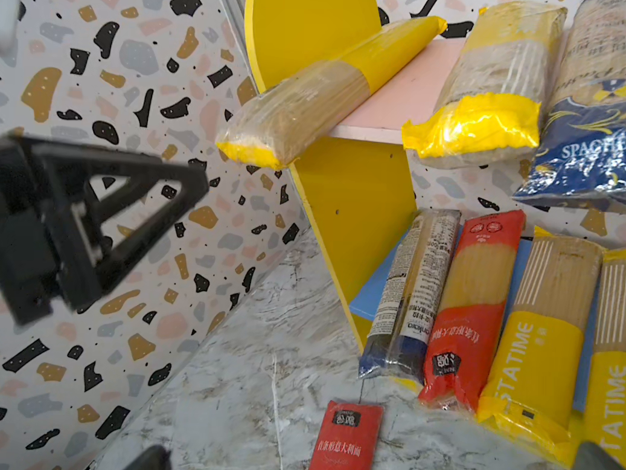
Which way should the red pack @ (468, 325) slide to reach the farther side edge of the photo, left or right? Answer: left
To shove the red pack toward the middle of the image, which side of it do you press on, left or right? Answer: right
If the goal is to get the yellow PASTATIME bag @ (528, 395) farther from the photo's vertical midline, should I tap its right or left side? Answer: left
